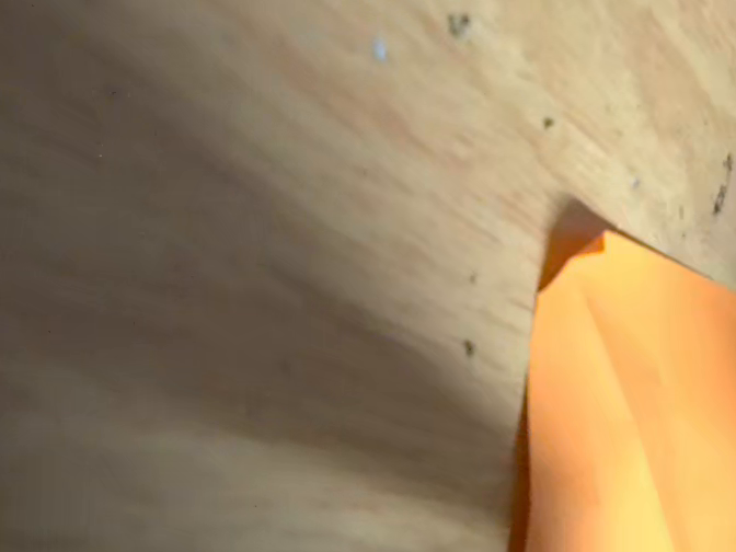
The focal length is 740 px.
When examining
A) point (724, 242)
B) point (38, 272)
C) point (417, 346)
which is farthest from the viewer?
point (724, 242)

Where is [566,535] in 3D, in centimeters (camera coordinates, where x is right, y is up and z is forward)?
(3.0, -3.6, 10.5)

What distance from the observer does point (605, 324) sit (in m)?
0.110

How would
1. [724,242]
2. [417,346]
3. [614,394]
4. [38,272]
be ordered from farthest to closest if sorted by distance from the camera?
[724,242] → [614,394] → [417,346] → [38,272]

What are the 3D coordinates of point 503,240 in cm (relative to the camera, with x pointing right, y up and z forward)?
(1.8, 0.4, 9.3)

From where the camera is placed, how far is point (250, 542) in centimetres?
7.1

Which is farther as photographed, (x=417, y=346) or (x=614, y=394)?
(x=614, y=394)

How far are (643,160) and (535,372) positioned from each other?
0.041 m

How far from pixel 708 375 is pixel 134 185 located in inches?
4.54

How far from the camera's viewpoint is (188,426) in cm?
6.7

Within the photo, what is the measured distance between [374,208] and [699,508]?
10.2cm

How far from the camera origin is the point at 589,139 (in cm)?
10.5

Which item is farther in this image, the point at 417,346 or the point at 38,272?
the point at 417,346

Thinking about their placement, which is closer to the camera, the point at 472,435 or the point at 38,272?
the point at 38,272

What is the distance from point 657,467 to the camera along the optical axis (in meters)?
0.124

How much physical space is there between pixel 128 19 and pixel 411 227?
0.103ft

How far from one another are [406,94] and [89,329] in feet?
0.124

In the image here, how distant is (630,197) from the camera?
0.373ft

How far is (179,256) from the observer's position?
2.59 inches

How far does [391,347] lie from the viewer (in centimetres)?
8.1

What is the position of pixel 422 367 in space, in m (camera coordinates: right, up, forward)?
(0.007, -0.010, 0.084)

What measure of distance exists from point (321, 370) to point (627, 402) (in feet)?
0.204

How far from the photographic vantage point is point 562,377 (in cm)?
10.3
